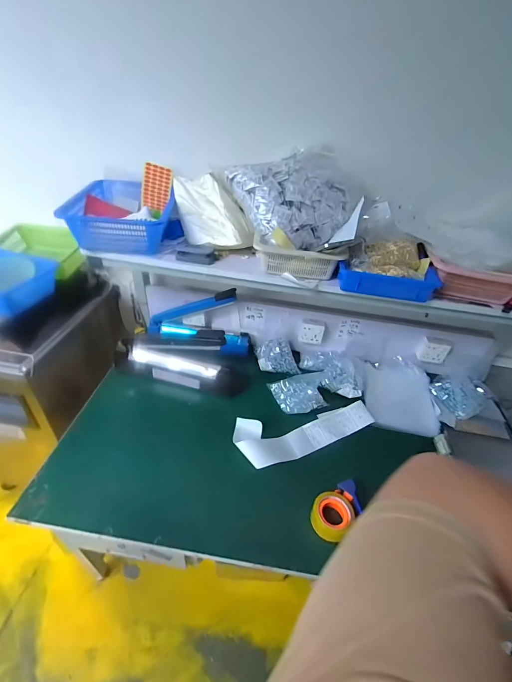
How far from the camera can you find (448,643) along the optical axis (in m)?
0.157

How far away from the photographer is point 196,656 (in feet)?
3.555

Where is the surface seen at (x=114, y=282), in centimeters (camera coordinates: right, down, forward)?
(-55.6, -23.0, 123.0)

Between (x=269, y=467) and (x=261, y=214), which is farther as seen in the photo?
(x=269, y=467)

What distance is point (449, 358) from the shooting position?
1.096 metres

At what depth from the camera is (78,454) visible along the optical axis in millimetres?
881

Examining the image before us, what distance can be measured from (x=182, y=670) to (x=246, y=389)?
3.191ft

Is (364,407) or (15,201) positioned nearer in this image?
(364,407)

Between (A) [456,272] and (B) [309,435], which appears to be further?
(B) [309,435]

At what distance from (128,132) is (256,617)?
7.095 ft

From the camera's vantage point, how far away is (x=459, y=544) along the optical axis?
202mm

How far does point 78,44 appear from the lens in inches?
54.07

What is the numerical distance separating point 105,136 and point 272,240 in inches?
53.60

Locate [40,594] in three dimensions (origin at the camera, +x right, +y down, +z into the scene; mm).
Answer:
(-796, 936, 1160)

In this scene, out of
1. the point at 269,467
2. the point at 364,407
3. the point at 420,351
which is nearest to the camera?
the point at 269,467

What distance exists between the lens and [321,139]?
129.2cm

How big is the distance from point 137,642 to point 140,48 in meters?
2.325

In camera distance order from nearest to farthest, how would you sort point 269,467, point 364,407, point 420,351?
point 269,467 < point 364,407 < point 420,351

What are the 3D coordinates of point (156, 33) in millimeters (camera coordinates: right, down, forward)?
(-411, -1270, 1296)

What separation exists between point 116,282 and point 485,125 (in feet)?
4.027

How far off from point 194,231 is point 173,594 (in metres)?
1.307

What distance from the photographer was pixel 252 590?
3.806 feet

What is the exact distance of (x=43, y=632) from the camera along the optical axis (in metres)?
1.081
